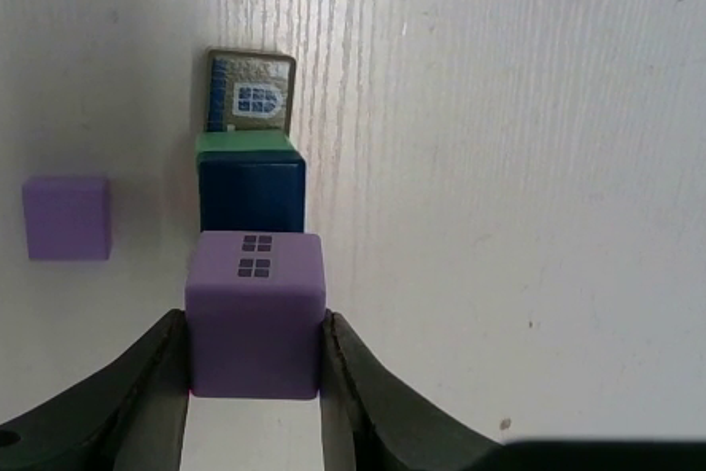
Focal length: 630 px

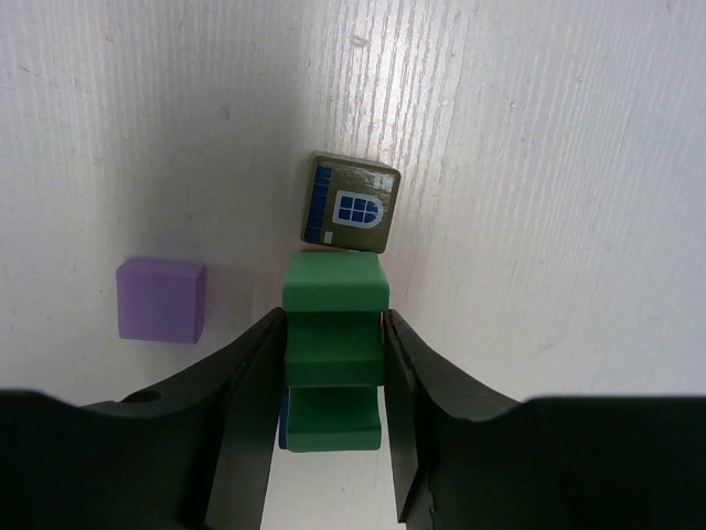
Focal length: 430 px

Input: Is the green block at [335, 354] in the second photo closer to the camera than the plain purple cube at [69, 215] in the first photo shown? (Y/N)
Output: Y
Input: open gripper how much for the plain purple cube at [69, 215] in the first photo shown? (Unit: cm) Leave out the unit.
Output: 3.1
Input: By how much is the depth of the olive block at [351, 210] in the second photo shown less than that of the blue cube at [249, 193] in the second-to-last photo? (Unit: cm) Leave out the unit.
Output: 3.1
